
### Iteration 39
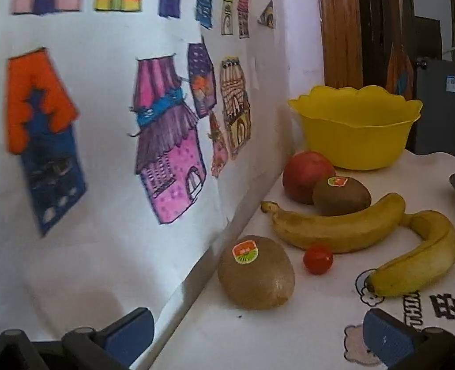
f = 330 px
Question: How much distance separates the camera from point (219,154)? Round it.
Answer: 29 cm

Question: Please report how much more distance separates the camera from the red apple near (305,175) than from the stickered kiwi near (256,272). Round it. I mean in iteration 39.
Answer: 16 cm


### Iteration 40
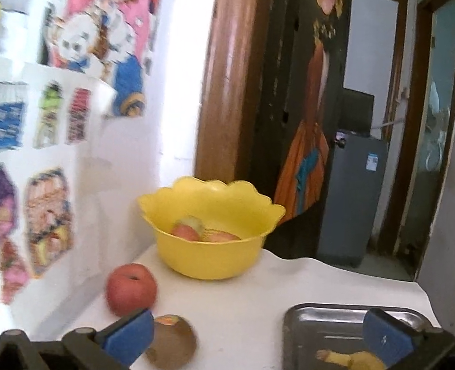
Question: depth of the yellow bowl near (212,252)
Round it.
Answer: 43 cm


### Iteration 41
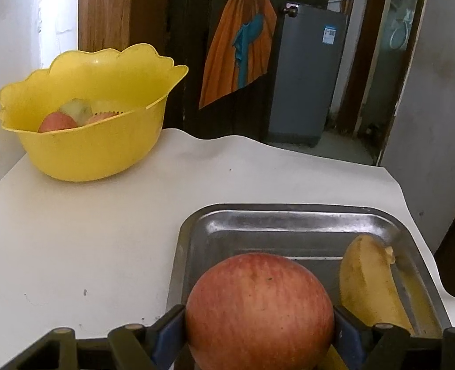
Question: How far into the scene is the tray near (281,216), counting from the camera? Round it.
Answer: 28 cm

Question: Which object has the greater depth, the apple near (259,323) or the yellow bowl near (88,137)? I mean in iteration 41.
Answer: The yellow bowl

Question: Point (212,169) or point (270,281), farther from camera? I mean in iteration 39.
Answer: Point (212,169)

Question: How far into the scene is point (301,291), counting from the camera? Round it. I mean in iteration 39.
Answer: 25 cm

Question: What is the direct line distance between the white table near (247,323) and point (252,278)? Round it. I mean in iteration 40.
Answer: 11 cm

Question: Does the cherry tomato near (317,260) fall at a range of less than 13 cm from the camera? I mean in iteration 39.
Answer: No

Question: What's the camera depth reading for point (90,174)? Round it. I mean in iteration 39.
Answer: 16 cm

